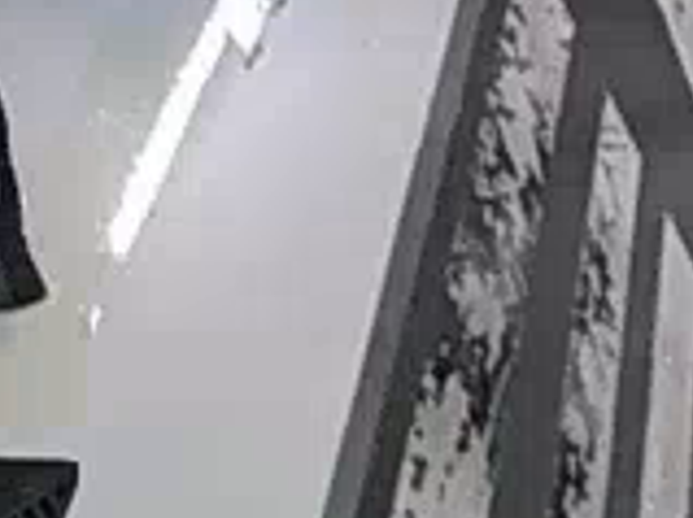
| farthest of point 490,93 and point 246,415 | Point 490,93 |
| point 342,189 ↔ point 512,145 distance | 6.8 feet |
| farther of point 512,145 and point 342,189 | Point 512,145 |
| point 180,389 or point 464,71 in front | Point 180,389 |
| depth to point 546,167 | 8.8 feet |
